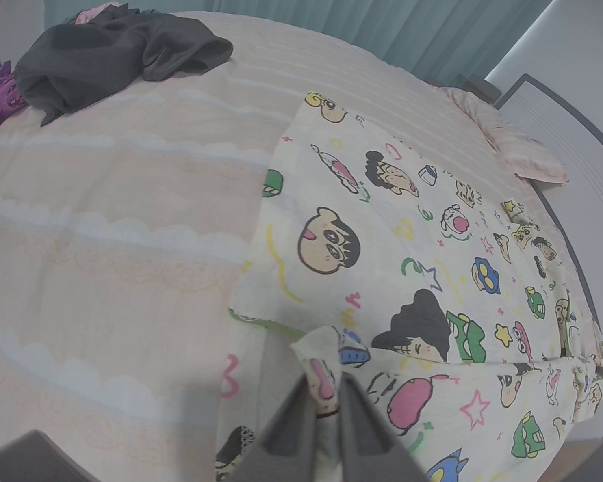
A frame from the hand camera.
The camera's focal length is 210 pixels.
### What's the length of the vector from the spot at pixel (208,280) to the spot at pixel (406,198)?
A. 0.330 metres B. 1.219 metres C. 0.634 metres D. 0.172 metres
D.

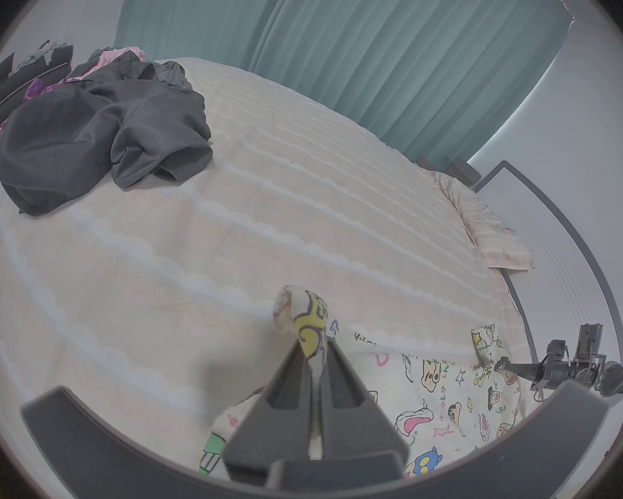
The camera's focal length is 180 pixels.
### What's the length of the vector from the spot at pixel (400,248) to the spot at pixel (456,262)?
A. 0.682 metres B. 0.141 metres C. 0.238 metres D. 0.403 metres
C.

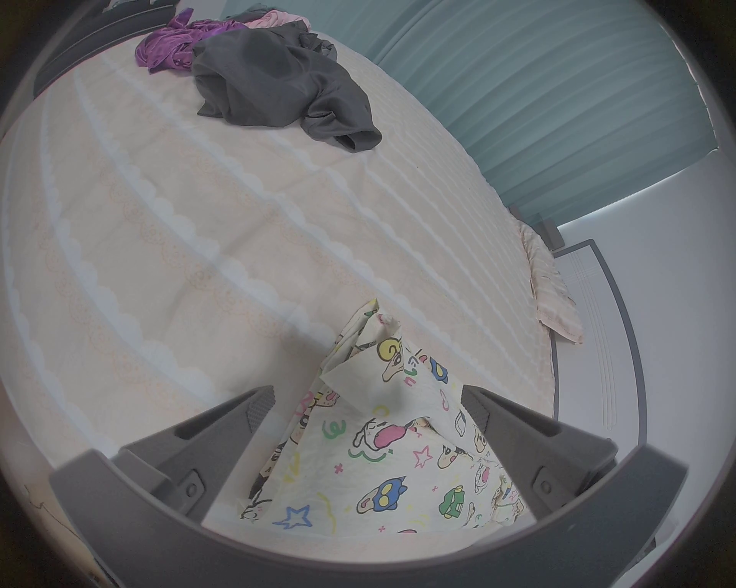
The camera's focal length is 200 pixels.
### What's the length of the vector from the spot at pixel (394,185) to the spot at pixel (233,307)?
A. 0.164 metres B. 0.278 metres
B.

